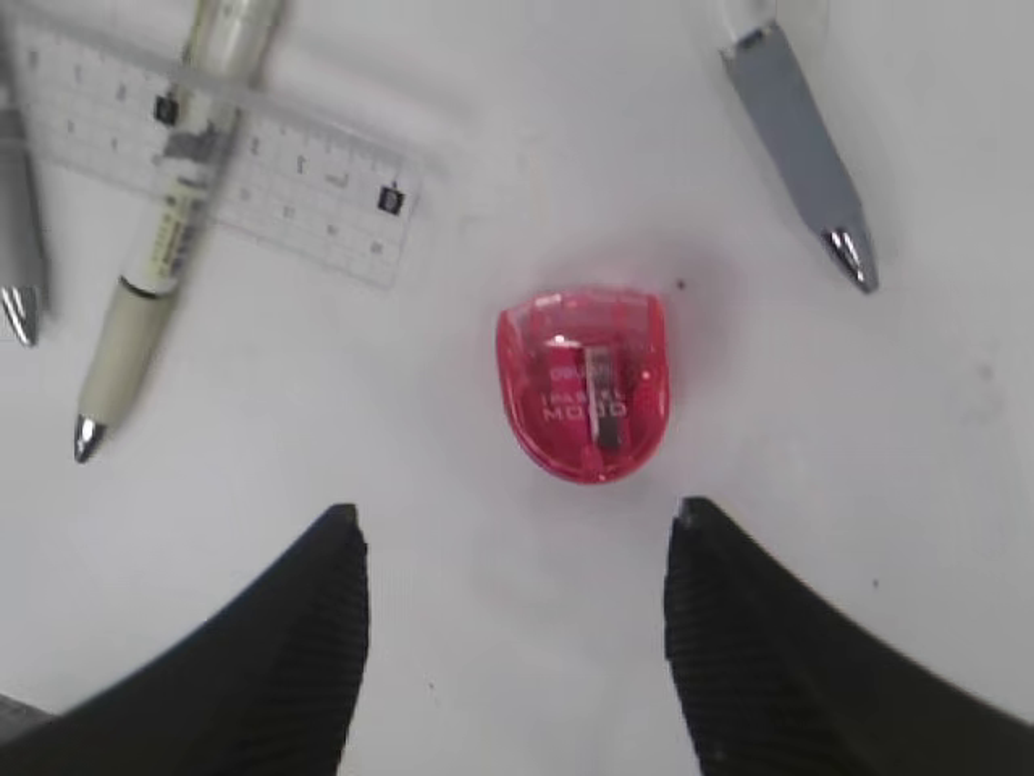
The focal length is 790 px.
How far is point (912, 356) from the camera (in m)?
0.174
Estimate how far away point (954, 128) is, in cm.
15.8
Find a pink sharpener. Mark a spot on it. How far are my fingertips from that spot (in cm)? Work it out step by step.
Where the fingertips would meet: at (512, 524), depth ≈ 12.1 cm
Pink sharpener: at (585, 383), depth ≈ 17.0 cm
Forward = object depth - fingertip depth = 17.0 - 12.1 = 4.9 cm
Right of the fingertips ≈ 1.5 cm
Down from the fingertips ≈ -2.0 cm
Total distance = √(forward² + right² + down²) = √(4.9² + 1.5² + (-2.0)²) = 5.5 cm
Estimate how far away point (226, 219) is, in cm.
18.1
